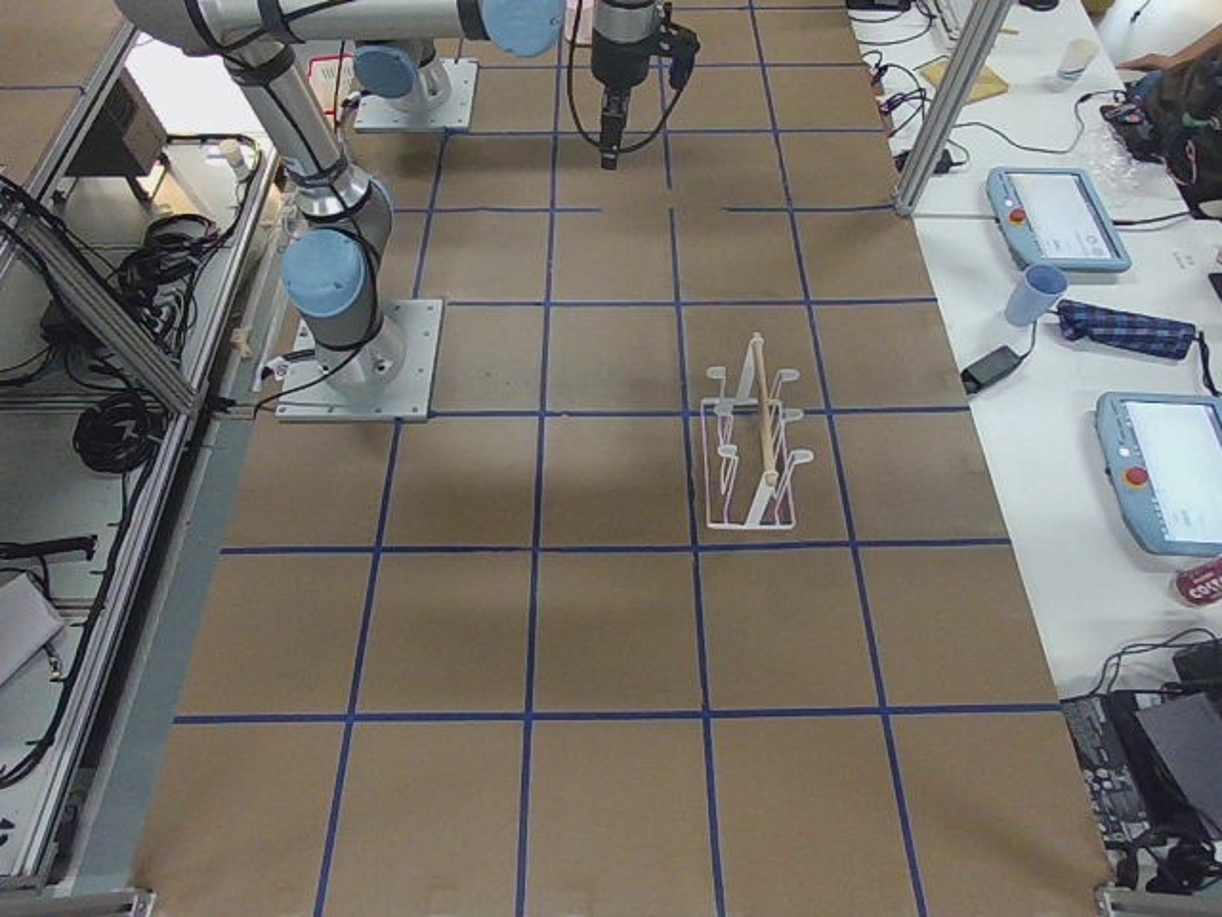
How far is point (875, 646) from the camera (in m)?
0.983
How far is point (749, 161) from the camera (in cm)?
149.2
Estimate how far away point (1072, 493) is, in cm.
118.3
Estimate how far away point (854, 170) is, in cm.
146.5
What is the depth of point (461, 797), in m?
0.896
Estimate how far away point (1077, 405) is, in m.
1.268
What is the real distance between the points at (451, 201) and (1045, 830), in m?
1.414
